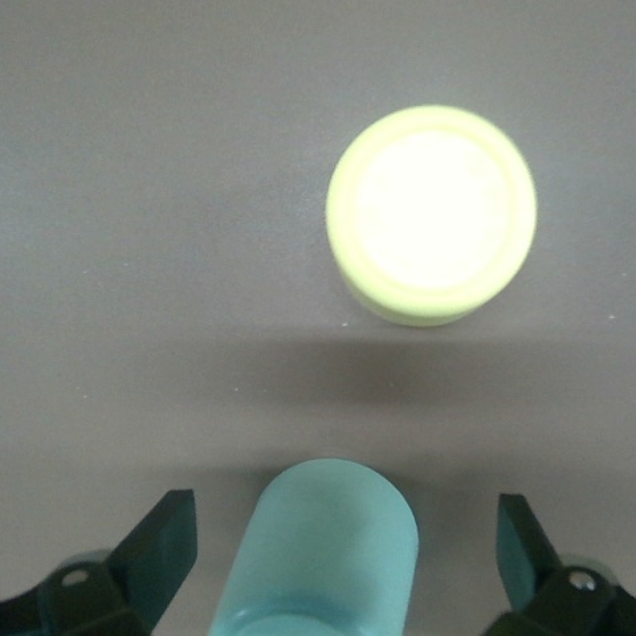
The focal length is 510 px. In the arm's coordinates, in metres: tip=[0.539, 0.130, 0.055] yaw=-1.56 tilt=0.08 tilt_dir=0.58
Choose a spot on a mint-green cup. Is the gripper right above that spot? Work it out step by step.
Mint-green cup: at (331, 542)
Going straight down, the gripper lands at: (366, 449)
Error right in the picture ~ -0.007 m
Error up in the picture ~ -0.014 m
Picture right, in the arm's axes = (cos(yaw), sin(yaw)) = (cos(-1.56), sin(-1.56)) = (0.011, -1.000)
Picture up, in the arm's axes = (-sin(yaw), cos(yaw)) = (1.000, 0.011)
Move = error right * picture right + error up * picture up = -0.007 * (0.011, -1.000) + (-0.014) * (1.000, 0.011) = (-0.014, 0.007) m
Target = tip + move = (0.539, 0.130) + (-0.014, 0.007) = (0.525, 0.137) m
Distance to move = sqrt((-0.014)**2 + 0.007**2) = 0.016 m
Lined up (within 0.02 m)? 0.016 < 0.02, so yes
